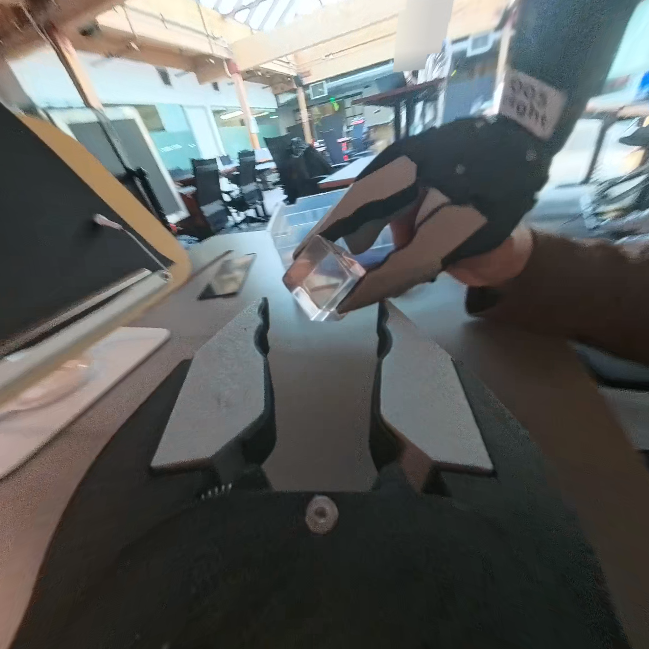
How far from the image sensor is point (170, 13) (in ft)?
15.659

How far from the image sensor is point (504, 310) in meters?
0.265

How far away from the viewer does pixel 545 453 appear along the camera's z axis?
17.4 cm

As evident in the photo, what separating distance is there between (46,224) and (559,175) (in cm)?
498.0

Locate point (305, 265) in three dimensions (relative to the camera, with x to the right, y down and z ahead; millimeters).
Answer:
(-12, -36, 164)

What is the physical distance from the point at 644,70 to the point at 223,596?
22.488 feet

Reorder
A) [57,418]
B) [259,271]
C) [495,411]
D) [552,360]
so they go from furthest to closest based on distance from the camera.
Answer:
[259,271] > [57,418] > [552,360] > [495,411]

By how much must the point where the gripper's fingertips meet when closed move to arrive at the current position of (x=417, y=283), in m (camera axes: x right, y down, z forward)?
(0.055, -0.010, 0.009)

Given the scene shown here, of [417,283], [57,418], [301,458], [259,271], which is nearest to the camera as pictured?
[417,283]

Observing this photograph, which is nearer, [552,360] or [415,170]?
[415,170]

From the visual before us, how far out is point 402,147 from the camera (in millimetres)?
185

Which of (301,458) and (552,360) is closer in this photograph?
(301,458)

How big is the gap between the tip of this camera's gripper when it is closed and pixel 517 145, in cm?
15.5

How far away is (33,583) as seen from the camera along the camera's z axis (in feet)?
0.534

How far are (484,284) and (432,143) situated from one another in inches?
5.15

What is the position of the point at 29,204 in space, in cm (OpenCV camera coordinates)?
(-28.2, -11.5, 26.1)

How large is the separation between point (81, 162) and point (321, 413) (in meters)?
0.396

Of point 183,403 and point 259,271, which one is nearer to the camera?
point 183,403

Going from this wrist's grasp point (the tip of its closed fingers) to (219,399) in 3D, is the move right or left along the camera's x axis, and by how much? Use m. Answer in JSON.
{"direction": "left", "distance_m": 0.029}

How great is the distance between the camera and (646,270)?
220mm

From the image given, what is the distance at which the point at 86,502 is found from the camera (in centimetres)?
5.5

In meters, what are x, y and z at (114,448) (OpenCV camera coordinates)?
(-0.050, 0.029, 0.065)

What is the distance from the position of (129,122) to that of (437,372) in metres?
1.066

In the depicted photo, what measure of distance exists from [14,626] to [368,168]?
0.335 metres

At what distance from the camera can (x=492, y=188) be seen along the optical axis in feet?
0.534

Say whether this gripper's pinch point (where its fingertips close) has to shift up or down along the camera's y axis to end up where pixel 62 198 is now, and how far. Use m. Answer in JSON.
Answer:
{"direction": "up", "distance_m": 0.118}

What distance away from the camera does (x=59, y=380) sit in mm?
319
